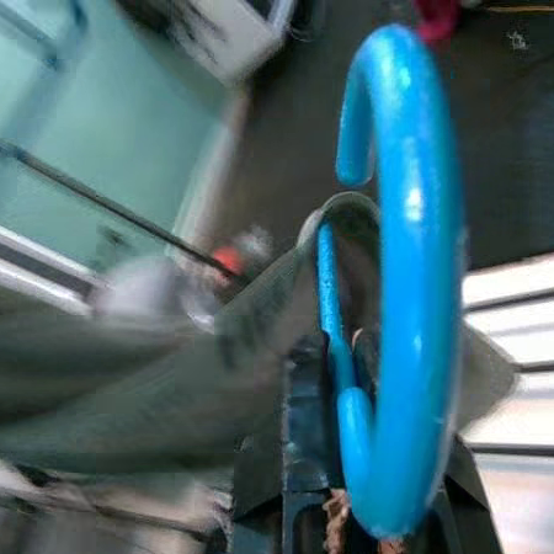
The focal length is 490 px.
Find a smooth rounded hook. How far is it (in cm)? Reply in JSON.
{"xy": [398, 271], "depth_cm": 4.7}
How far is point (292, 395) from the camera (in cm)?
7.7
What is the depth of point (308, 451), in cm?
6.8
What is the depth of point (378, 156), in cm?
5.1
